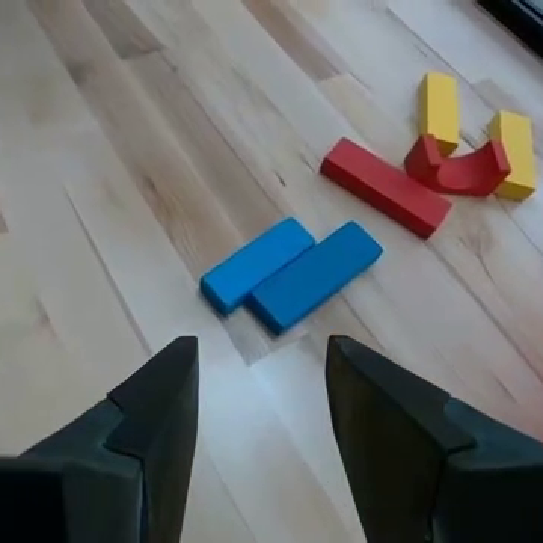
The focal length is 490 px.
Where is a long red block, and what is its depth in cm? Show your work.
Pixel: (376, 181)
Edges: (330, 153), (439, 222)
Apparent size = √((439 - 330)² + (222 - 153)²) = 129 px
Actual size ≈ 8.8 cm
Distance from the camera = focal length · actual size / apparent size = 490 · 8.8 / 129 = 33.4 cm
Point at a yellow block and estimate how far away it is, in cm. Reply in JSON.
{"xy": [510, 128], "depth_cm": 37.9}
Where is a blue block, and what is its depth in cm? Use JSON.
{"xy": [269, 254], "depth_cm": 30.2}
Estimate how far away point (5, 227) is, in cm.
30.6
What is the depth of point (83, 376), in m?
0.268
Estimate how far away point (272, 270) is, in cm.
29.6
